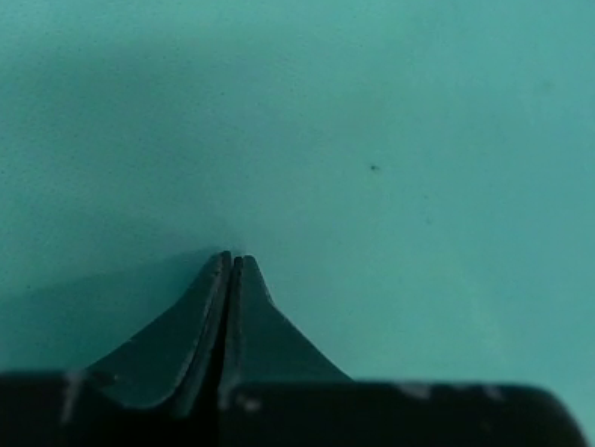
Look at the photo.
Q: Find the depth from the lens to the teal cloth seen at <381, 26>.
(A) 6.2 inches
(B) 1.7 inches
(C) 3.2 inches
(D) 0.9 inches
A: (A) 6.2 inches
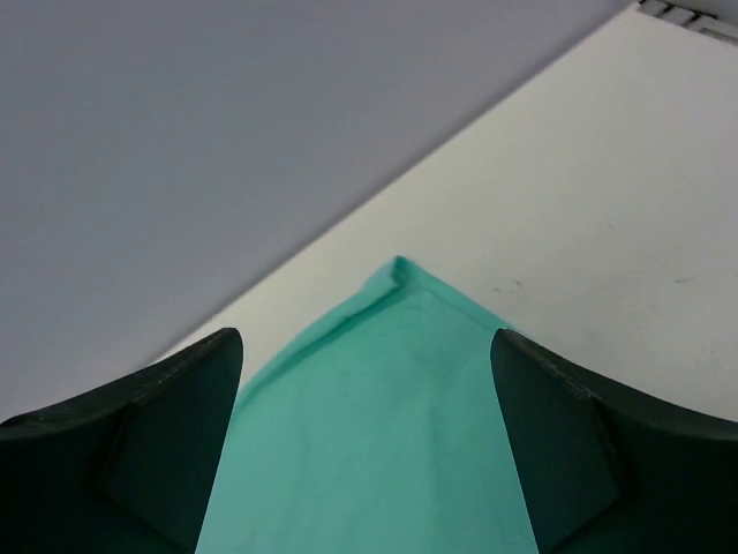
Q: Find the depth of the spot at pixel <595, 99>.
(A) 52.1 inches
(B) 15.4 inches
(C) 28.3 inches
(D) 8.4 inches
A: (B) 15.4 inches
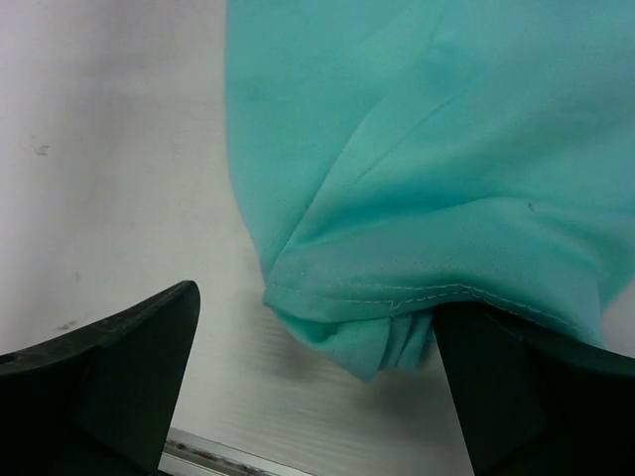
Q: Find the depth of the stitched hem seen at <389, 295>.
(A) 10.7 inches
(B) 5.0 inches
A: (B) 5.0 inches
